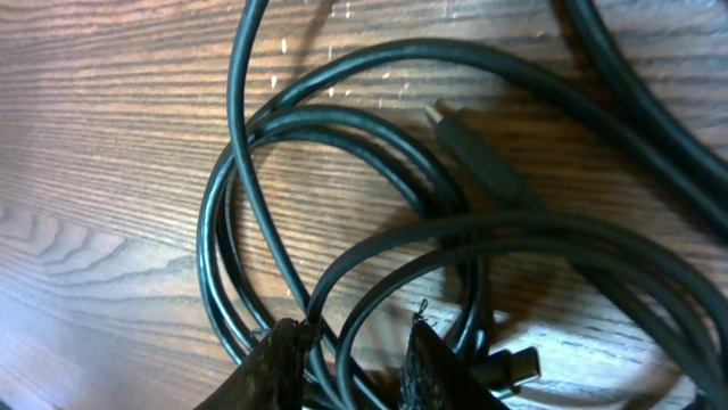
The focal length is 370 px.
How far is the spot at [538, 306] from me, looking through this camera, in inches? 3.8 inches
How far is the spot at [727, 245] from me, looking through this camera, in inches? 2.9 inches
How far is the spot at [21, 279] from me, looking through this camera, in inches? 10.5 inches
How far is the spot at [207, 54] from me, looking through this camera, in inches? 4.7 inches
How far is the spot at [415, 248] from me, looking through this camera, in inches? 4.1 inches
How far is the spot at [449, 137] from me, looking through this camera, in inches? 3.4 inches
